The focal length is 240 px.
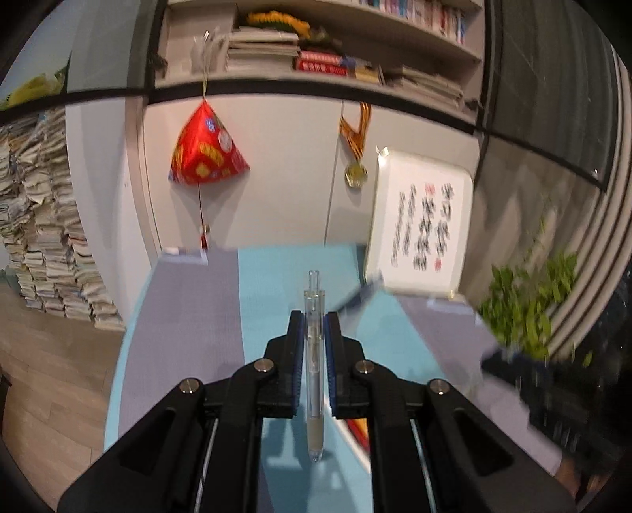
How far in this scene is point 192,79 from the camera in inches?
16.26

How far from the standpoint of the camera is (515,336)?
0.49 meters

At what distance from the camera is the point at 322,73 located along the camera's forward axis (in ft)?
1.58

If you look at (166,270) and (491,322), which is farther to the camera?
(491,322)

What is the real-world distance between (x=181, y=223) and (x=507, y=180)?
1.08m

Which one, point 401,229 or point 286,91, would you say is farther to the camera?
point 286,91

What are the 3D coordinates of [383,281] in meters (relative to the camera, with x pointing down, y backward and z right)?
(0.041, -0.405, 0.114)

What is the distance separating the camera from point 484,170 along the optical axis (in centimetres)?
72.7

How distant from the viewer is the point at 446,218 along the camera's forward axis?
0.39 meters

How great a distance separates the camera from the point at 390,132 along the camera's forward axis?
0.59 meters

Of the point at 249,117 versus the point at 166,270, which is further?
the point at 249,117

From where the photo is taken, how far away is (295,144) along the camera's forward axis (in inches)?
22.22

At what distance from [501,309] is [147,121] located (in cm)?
101.6

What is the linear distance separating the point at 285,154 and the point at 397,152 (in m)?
0.31

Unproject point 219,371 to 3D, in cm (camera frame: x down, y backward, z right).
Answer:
(13.6, -25.1, -11.8)

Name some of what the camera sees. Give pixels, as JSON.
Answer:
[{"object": "clear pen", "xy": [315, 355]}]

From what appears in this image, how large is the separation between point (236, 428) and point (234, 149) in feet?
1.78

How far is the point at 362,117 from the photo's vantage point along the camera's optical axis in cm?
54.8
